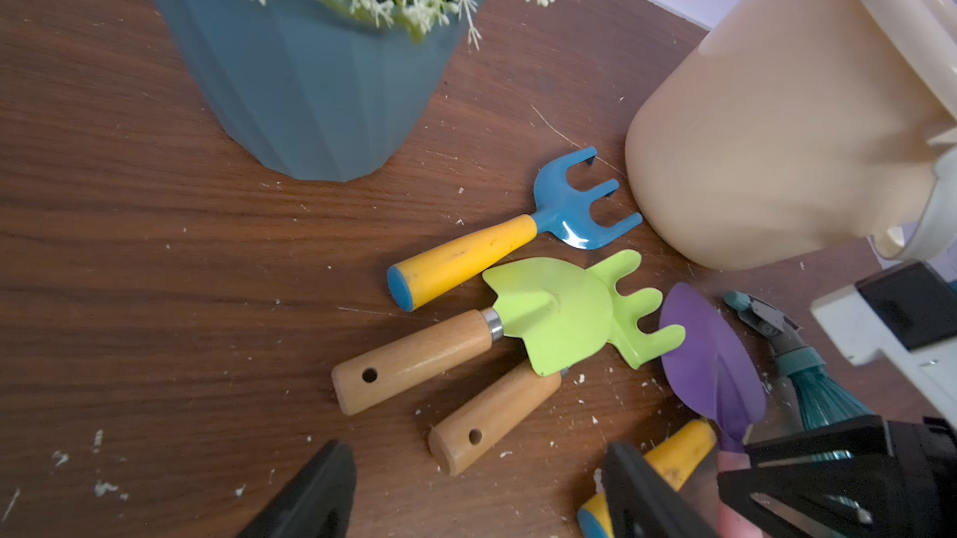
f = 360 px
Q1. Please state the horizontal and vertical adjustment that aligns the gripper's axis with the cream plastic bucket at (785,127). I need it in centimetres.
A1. right by 18.6 centimetres, up by 4.7 centimetres

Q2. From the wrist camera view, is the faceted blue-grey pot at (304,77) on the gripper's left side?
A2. yes

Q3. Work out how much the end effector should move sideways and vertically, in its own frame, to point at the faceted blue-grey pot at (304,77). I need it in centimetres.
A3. left by 6.1 centimetres, up by 7.8 centimetres

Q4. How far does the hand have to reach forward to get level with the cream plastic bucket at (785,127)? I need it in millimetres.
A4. 159 millimetres

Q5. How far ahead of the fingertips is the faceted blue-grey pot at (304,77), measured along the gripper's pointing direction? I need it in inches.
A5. 3.1 inches

